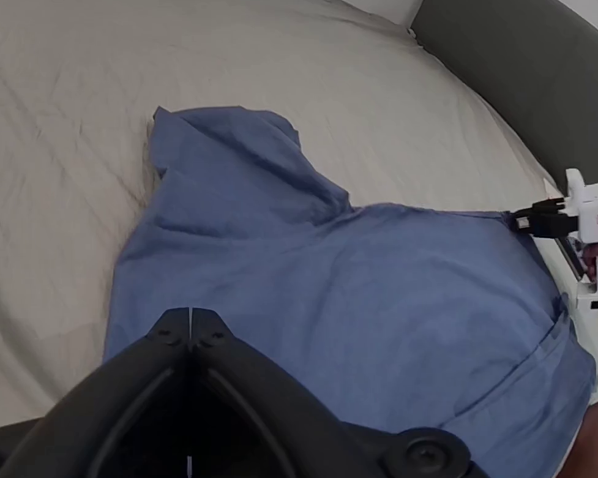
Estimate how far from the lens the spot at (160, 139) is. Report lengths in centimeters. 27.4
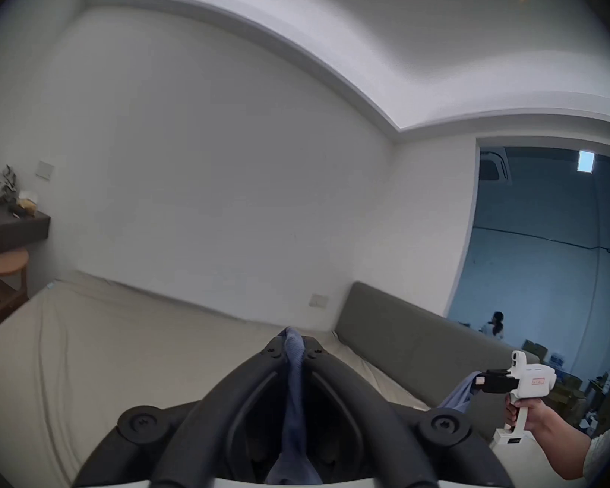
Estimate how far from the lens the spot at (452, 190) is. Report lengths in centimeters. 125.1
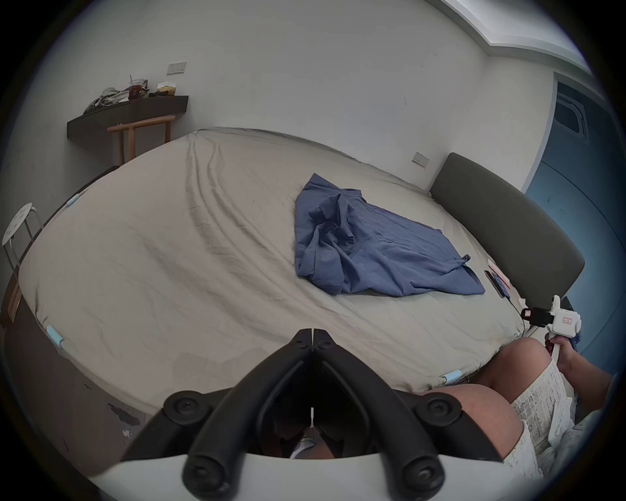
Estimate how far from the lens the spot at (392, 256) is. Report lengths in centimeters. 39.4
